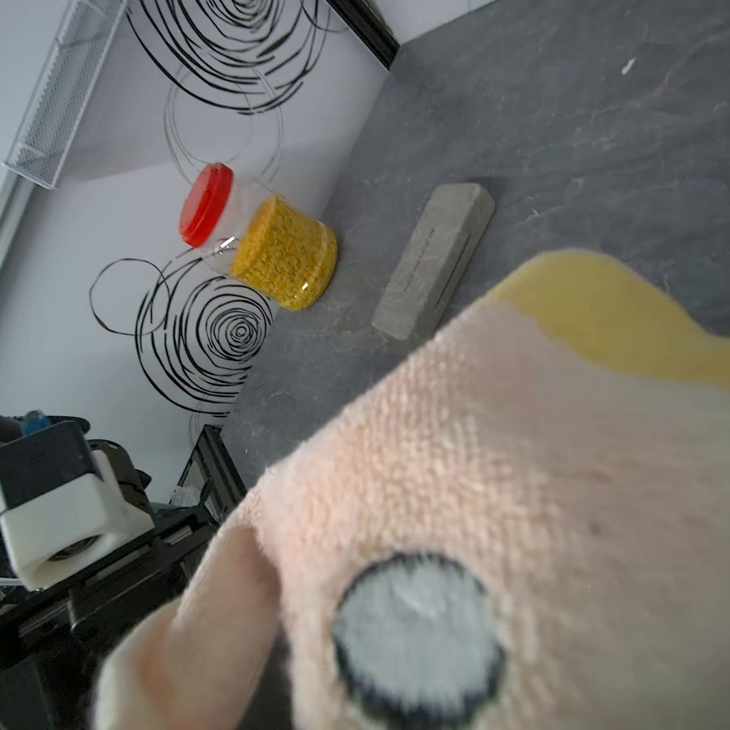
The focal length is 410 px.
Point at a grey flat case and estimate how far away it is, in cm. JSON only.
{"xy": [435, 261], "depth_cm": 40.8}
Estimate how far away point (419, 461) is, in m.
0.061
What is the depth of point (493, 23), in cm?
51.6
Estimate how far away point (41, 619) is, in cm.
18.9
